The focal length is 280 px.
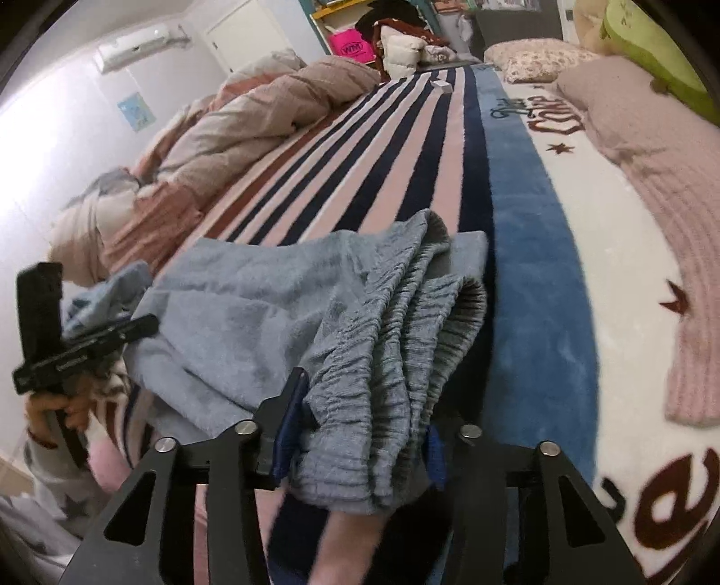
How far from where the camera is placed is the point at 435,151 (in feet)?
1.037

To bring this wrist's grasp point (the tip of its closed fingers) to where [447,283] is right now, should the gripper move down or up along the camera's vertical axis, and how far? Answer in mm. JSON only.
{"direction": "up", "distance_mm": 46}

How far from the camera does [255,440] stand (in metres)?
0.074

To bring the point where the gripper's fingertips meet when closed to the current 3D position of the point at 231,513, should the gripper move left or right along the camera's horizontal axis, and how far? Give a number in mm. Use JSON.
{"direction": "left", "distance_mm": 29}

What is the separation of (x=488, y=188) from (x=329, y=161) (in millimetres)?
301

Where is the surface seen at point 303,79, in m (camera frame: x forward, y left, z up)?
(0.593, 0.147, 0.655)

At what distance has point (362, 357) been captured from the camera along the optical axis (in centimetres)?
9.9

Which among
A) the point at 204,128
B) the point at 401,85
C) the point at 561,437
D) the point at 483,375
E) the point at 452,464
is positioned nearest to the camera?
the point at 452,464

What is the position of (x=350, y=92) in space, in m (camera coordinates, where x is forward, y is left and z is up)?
(0.718, 0.011, 0.709)

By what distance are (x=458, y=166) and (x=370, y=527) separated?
336 millimetres

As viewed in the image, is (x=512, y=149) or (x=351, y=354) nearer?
(x=351, y=354)

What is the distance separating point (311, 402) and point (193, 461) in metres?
0.049

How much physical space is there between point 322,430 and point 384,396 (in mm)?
25

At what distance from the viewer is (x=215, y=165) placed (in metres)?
0.566

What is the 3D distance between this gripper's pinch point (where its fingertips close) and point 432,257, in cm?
7.2

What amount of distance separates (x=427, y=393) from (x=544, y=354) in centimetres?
8.3

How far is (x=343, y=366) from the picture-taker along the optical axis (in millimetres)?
101

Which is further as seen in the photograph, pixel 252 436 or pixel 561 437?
pixel 561 437

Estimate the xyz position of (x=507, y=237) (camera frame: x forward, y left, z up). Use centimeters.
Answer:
(18.4, -11.7, 5.2)

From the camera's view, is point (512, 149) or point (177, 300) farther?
point (512, 149)

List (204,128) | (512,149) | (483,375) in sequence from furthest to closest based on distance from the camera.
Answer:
(204,128) > (512,149) > (483,375)

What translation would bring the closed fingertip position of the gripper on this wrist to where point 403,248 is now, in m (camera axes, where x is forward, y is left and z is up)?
(0.008, -0.024, 0.066)

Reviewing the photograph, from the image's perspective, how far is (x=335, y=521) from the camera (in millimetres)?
111

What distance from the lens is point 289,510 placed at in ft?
0.395

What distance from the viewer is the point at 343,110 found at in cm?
70.3

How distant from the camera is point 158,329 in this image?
208mm

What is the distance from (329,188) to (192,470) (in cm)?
35.9
